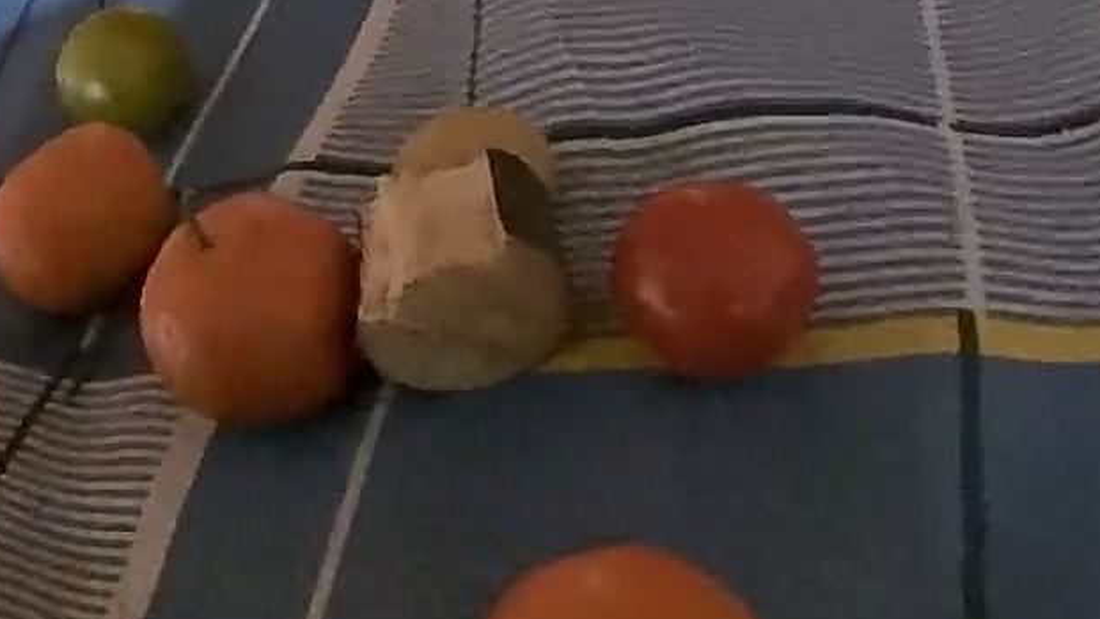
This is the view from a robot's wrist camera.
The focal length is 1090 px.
- From the camera's angle, does the beige cut block located at (462,279) head right if it's pushed at the red tomato located at (714,279)?
- Yes.
- With zero at the image's left edge, would a horizontal ruler reading at the beige cut block located at (462,279) exceed one at the stemmed orange fruit located at (249,304)?
- Yes.
- To shift a digital zoom from framing the red tomato located at (714,279) to framing the stemmed orange fruit located at (249,304), which horizontal direction must the view pan in the image, left or right?
- Left.
